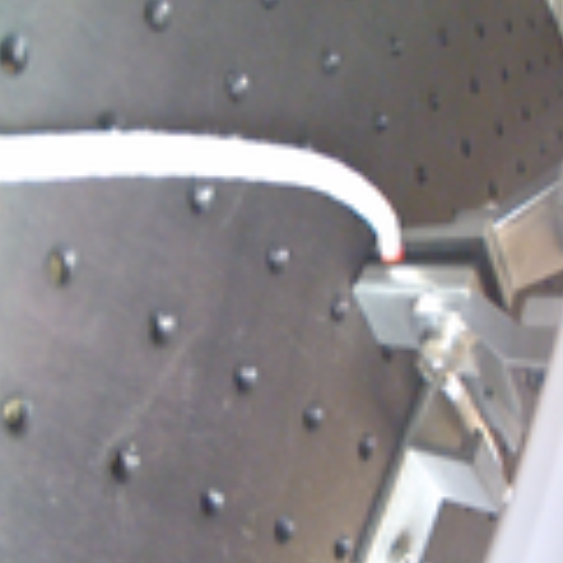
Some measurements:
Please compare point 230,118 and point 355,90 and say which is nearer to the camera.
point 230,118
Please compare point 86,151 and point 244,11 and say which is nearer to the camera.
point 86,151
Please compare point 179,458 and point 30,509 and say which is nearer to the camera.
point 30,509
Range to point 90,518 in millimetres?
94 millimeters
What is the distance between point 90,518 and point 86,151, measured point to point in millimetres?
57 millimeters
